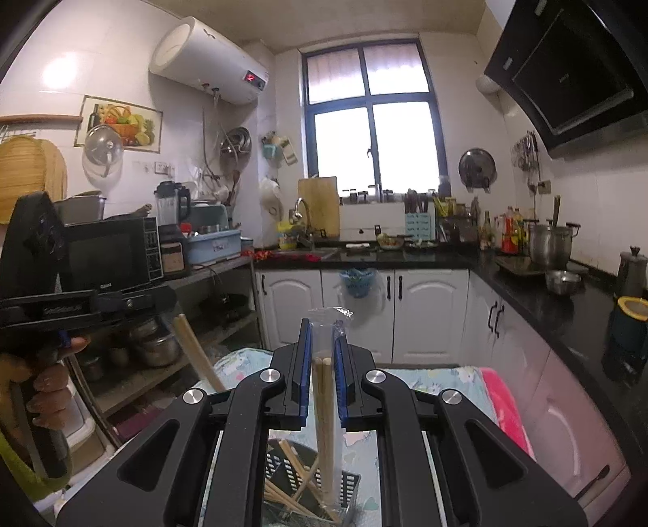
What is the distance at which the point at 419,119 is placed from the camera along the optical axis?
1.62 m

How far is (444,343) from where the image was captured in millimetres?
1251

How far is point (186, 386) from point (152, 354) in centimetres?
30.9

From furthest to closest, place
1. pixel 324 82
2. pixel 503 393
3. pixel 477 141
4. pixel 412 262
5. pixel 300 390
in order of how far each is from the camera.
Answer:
pixel 324 82 → pixel 477 141 → pixel 412 262 → pixel 503 393 → pixel 300 390

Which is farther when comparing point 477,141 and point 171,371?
point 477,141

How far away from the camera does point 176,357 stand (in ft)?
3.00

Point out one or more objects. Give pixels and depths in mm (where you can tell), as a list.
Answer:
- clear plastic sleeve (324,410)
- black slotted utensil basket (348,487)
- black countertop (547,296)
- microwave (109,260): 634 mm

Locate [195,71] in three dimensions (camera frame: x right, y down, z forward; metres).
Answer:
(-0.753, -1.160, 0.990)

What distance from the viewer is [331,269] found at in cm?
137.3

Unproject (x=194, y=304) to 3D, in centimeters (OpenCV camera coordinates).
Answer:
(-82.7, 24.5, 145.1)

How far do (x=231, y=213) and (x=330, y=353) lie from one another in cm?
179.3

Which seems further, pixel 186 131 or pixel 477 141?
pixel 477 141

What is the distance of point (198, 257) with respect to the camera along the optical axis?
114.5cm

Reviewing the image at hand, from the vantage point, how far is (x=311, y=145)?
75.87 inches

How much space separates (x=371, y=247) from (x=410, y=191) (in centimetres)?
51.9

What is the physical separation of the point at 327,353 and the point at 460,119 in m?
2.06

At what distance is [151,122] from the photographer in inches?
40.35

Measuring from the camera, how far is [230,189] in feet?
5.48
